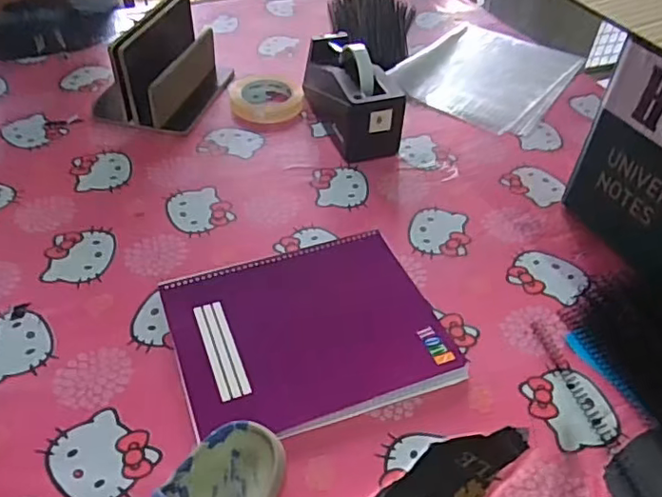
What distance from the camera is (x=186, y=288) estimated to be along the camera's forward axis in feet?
1.96

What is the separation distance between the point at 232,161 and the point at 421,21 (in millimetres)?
582

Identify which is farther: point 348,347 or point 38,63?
point 38,63

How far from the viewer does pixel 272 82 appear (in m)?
0.91

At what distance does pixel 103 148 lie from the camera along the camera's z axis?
2.573 ft

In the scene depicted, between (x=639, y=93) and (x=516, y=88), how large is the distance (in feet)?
1.29

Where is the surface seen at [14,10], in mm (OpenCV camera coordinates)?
(-558, -419, 1030)

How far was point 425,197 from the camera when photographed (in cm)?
74.1

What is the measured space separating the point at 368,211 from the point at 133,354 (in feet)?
1.05

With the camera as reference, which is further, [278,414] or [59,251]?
[59,251]

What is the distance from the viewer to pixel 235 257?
0.65 metres

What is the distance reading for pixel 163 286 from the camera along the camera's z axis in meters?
0.60

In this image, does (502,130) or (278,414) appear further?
(502,130)

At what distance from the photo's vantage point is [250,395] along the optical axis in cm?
51.2

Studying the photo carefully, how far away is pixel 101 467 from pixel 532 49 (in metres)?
0.99

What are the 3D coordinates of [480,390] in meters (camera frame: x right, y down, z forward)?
(0.138, 0.131, 0.538)

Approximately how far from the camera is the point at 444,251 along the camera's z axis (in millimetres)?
673

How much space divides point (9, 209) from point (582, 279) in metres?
0.67

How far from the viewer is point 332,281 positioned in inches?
24.15

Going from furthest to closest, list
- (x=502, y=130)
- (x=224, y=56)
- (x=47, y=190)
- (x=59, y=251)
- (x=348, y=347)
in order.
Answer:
(x=224, y=56)
(x=502, y=130)
(x=47, y=190)
(x=59, y=251)
(x=348, y=347)

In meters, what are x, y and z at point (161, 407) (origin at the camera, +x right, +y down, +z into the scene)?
(-0.148, 0.138, 0.509)

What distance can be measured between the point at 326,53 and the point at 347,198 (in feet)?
0.82

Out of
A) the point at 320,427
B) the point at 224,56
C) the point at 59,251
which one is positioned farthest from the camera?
the point at 224,56
